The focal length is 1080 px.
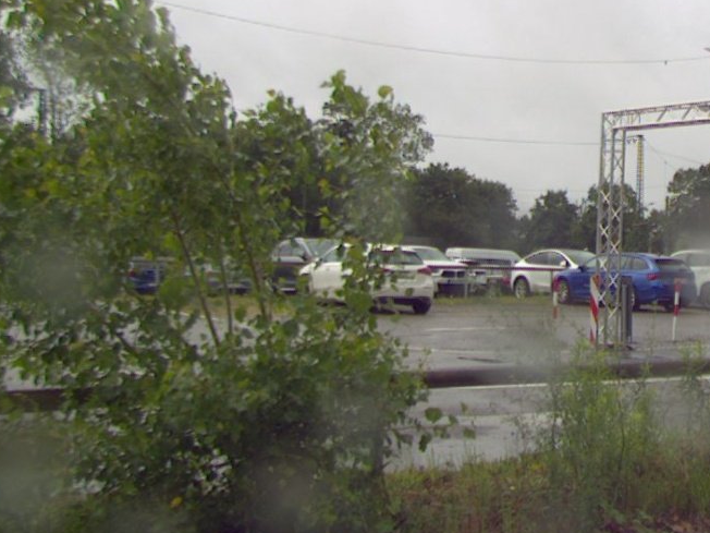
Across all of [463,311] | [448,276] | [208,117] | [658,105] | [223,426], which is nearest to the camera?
[223,426]

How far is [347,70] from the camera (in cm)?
477

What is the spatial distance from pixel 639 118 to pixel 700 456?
10094 millimetres

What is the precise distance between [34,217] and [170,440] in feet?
3.26

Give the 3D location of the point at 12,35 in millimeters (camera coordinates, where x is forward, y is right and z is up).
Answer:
(4420, -1254, 833)

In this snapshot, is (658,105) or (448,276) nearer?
(658,105)

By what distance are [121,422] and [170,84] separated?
1.35m

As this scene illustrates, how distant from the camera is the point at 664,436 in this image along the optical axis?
6417 millimetres

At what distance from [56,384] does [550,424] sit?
87.9 inches

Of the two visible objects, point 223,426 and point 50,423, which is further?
point 50,423

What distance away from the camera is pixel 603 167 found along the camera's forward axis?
52.9ft

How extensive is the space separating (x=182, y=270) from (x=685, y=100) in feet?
38.9

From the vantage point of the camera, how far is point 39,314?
4468 mm

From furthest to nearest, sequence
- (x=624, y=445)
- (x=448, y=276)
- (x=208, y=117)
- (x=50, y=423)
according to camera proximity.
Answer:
(x=448, y=276) > (x=624, y=445) > (x=208, y=117) > (x=50, y=423)

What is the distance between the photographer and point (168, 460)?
17.0 feet

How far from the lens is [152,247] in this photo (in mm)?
5520

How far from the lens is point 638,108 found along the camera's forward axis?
15.8 meters

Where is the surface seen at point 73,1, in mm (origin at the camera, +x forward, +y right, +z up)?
(4639, -1086, 1014)

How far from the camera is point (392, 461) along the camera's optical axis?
6582mm

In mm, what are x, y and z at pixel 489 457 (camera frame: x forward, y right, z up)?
(6406, 810, -1100)

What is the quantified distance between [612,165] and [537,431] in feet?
36.9

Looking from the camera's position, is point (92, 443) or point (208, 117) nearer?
point (92, 443)

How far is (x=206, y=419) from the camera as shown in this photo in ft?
13.9
